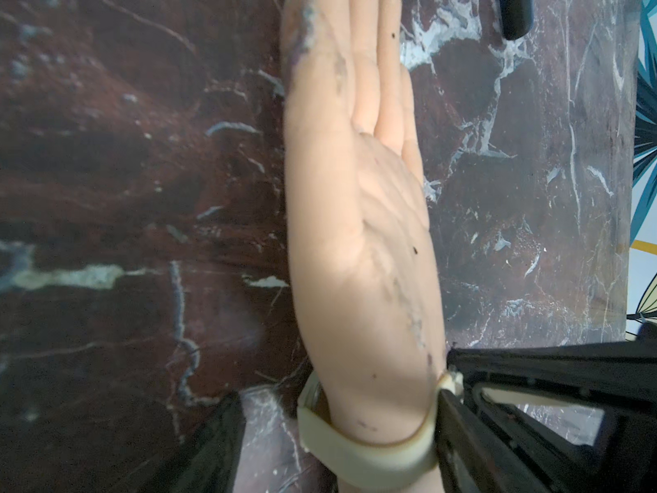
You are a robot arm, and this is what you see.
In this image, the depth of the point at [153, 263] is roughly eighty-four millimetres.
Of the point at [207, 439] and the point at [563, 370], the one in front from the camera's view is the point at [207, 439].
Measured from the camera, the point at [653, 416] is seventy-eight millimetres away.
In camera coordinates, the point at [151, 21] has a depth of eighty-one millimetres.
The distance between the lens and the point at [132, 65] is seventy-nine millimetres.
